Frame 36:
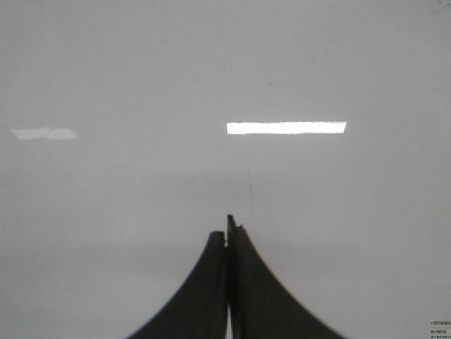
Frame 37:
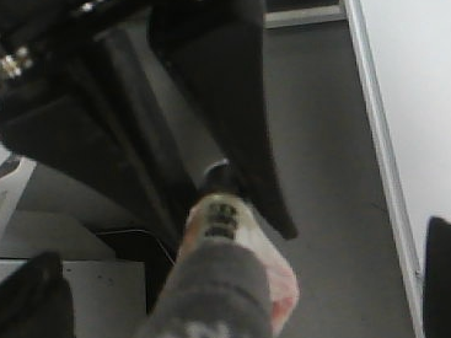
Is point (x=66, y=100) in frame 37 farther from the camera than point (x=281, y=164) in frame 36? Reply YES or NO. NO
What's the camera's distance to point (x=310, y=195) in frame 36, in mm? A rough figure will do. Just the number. 303
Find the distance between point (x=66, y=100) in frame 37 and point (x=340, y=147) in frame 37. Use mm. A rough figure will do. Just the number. 1044
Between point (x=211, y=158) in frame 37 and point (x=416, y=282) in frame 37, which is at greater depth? point (x=416, y=282) in frame 37
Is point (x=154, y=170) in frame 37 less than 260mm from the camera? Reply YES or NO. YES
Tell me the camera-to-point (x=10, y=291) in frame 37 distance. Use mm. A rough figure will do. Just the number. 96
